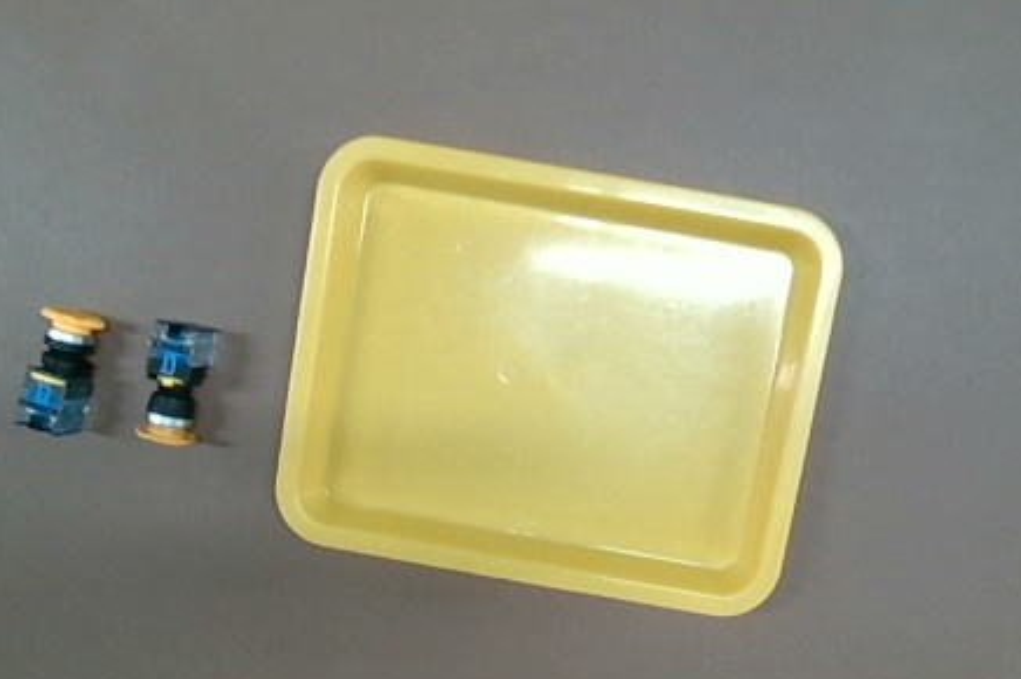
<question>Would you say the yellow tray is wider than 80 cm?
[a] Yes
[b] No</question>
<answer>[b]</answer>
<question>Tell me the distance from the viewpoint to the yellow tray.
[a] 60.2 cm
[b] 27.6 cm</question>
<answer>[a]</answer>
